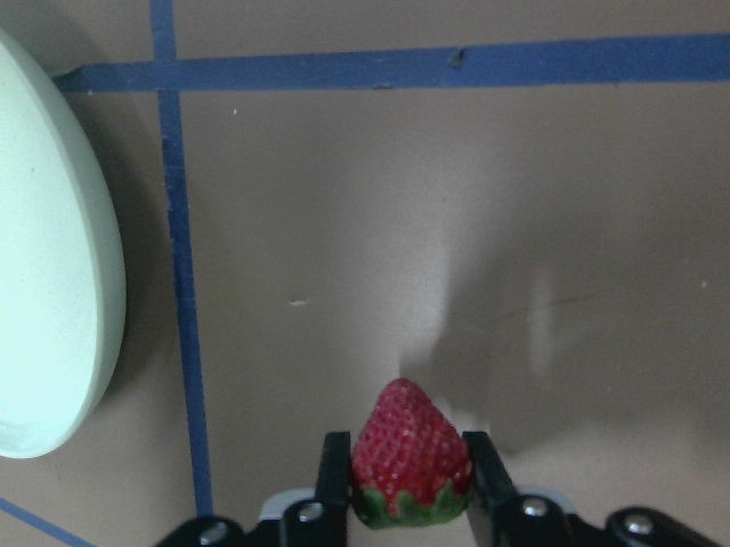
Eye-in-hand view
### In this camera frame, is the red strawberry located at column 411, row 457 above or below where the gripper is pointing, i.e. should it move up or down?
up

